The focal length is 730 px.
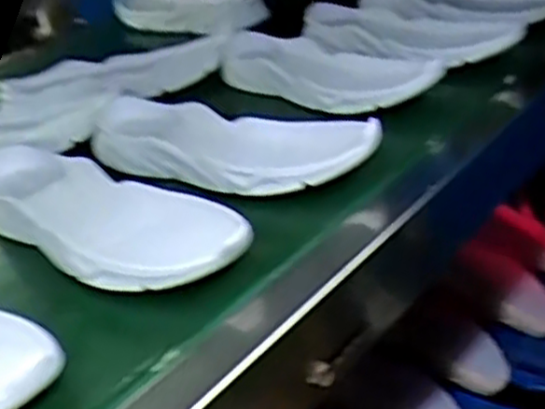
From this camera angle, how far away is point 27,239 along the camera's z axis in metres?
0.543

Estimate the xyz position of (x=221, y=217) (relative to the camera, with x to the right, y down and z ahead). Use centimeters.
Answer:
(-3.4, 0.8, 48.9)

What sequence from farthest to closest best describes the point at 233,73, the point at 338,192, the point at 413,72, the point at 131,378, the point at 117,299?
the point at 233,73 > the point at 413,72 > the point at 338,192 > the point at 117,299 > the point at 131,378

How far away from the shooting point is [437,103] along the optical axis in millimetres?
677

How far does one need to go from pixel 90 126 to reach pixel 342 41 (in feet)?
0.902

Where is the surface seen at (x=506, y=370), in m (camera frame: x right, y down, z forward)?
(0.278, 0.197, 0.869)

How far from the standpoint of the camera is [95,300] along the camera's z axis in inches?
19.14

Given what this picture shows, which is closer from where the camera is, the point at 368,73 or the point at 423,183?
the point at 423,183

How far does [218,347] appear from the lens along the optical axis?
1.558 feet

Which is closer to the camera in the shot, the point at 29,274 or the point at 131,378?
the point at 131,378

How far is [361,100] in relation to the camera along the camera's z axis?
623mm

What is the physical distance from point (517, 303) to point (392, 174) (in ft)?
1.389

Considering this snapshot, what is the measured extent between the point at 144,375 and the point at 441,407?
19.81 inches

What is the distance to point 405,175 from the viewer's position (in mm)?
576

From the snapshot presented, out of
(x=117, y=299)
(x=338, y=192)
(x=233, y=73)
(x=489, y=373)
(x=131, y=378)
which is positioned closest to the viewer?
(x=131, y=378)

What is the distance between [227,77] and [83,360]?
0.418 meters

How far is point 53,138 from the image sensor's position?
0.672 metres

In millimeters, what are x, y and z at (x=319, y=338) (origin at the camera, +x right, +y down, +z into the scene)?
(55, 157, 858)

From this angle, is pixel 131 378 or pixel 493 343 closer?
pixel 131 378

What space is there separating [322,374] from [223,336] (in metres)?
0.068

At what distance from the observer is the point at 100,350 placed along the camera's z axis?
17.37 inches

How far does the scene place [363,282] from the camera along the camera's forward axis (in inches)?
36.89

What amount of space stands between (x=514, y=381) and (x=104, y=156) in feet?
1.794
